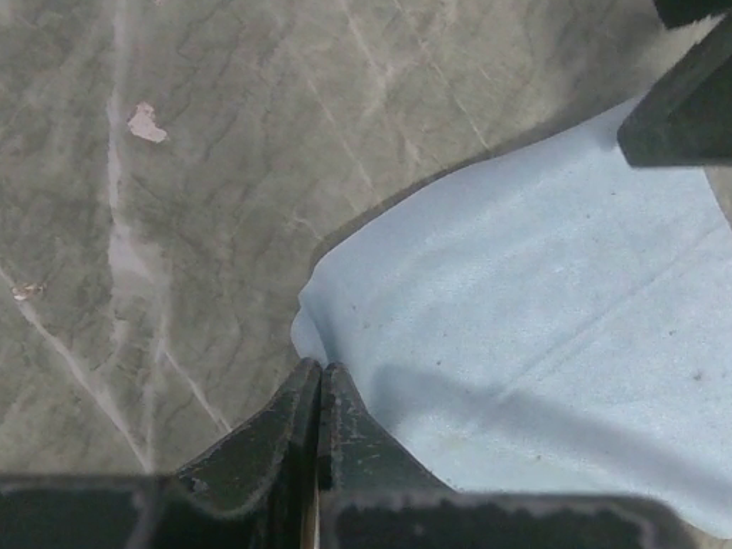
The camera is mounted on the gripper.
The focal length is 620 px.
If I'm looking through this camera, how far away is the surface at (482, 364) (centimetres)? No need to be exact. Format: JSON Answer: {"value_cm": 17}
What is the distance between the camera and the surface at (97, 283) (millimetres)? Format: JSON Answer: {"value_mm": 147}
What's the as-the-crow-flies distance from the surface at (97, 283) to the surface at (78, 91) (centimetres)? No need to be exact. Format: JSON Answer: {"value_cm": 5}
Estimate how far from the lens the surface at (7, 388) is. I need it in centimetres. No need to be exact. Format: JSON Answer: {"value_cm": 14}
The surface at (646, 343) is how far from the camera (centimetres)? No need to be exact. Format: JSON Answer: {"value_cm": 18}
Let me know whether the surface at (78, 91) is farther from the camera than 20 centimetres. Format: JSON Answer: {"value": false}
